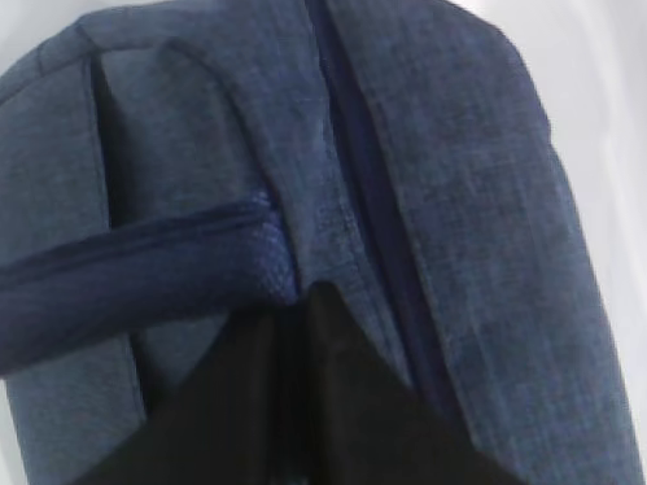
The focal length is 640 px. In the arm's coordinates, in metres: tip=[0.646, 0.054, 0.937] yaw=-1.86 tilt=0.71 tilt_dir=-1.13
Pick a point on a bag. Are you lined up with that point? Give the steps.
Bag: pixel (140, 169)
Spot straight below the gripper: (48, 262)
Offset right in the picture: about -0.015 m, after correcting for the viewing angle (in raw pixels, the point is right of the landing spot)
Offset up in the picture: about 0.031 m
Picture right, in the arm's axes = (cos(yaw), sin(yaw)) = (cos(-1.86), sin(-1.86)) = (-0.285, -0.958)
Picture up, in the arm's axes = (-sin(yaw), cos(yaw)) = (0.958, -0.285)
Move = offset right * picture right + offset up * picture up = -0.015 * (-0.285, -0.958) + 0.031 * (0.958, -0.285) = (0.034, 0.006) m
New position = tip + move = (0.646, 0.054) + (0.034, 0.006) = (0.680, 0.060) m
Distance to move = sqrt(0.034^2 + 0.006^2) = 0.035 m
Lined up (within 0.02 m)? 0.035 >= 0.02, so no
